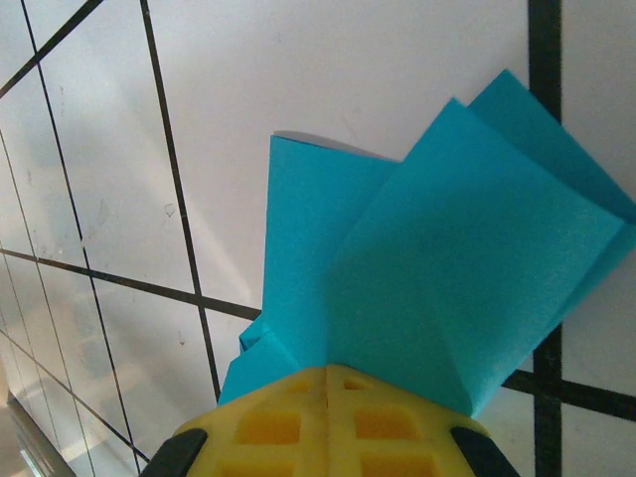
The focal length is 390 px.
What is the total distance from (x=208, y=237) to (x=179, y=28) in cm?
5.6

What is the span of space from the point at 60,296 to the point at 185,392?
142mm

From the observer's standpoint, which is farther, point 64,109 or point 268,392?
point 64,109

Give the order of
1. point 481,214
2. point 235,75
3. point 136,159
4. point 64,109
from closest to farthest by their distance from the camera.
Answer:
1. point 481,214
2. point 235,75
3. point 136,159
4. point 64,109

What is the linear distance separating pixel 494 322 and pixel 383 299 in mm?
20

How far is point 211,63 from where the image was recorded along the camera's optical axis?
9.7cm

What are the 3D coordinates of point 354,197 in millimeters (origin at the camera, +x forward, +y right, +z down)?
(76, 7, -9)

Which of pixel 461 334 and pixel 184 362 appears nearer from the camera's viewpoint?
pixel 461 334

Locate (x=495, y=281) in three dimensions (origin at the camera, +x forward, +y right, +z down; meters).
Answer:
(0.059, 0.027, 0.006)

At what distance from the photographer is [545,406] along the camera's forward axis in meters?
0.063

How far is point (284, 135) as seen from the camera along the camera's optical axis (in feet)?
0.284

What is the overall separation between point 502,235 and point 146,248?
12.6 cm

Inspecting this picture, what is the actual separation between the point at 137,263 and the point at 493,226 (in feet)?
0.447

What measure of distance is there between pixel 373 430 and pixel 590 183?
5.4cm

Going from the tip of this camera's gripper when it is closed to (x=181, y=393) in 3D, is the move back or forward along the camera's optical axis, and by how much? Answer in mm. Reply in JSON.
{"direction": "forward", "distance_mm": 61}

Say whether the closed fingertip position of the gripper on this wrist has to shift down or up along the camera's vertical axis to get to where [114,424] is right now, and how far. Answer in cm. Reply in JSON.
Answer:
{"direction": "down", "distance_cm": 7.2}

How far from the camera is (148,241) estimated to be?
5.60 inches

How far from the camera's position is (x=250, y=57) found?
8.8cm

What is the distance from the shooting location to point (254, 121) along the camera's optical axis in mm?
92

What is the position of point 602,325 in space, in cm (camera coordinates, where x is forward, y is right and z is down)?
(5.5, 4.0, 1.2)

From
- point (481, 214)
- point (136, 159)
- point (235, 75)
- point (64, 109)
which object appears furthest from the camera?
point (64, 109)

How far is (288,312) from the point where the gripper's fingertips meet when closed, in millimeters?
20

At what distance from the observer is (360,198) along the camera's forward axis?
74 mm

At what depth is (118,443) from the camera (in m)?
0.232

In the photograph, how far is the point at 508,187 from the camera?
0.055 metres

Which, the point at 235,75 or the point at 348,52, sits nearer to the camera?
the point at 348,52

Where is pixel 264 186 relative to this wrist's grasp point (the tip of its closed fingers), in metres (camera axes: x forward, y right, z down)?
(0.001, -0.015, -0.048)
